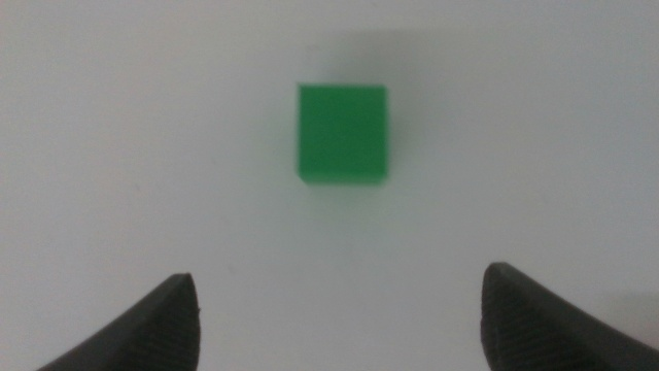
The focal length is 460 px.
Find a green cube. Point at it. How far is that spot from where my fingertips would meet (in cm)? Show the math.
Where the fingertips would meet: pixel (349, 299), depth ~ 11.9 cm
Green cube: pixel (343, 134), depth ~ 25.4 cm
Ahead = object depth - fingertip depth = 25.4 - 11.9 = 13.5 cm
Right of the fingertips ~ 0.1 cm
Down from the fingertips ~ -5.8 cm
Total distance = sqrt(ahead**2 + right**2 + down**2) = sqrt(13.5**2 + 0.1**2 + (-5.8)**2) = 14.7 cm
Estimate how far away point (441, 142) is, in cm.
30.3
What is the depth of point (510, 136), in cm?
30.1
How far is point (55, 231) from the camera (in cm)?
30.8
